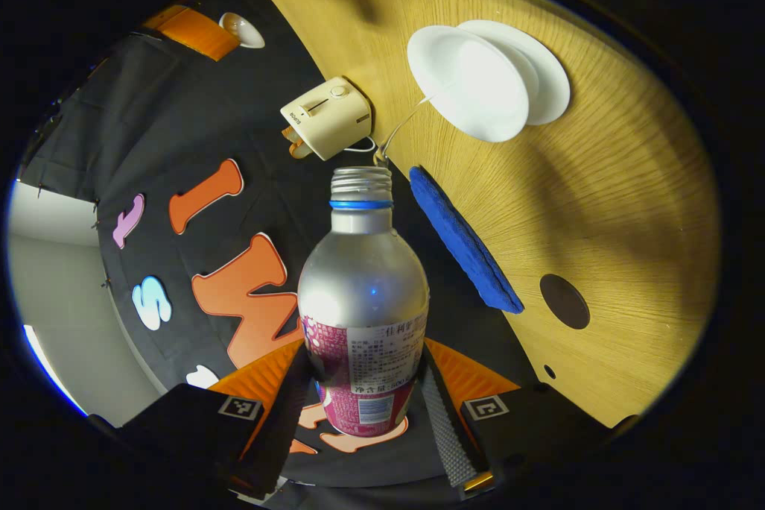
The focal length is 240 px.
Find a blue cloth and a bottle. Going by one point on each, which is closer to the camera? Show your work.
Blue cloth: at (465, 244), depth ≈ 38.4 cm
Bottle: at (362, 285), depth ≈ 8.7 cm
Comparison: 8.7 < 38.4
Answer: bottle
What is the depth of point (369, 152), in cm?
59.3
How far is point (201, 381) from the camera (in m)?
0.508
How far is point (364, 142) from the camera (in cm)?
59.9
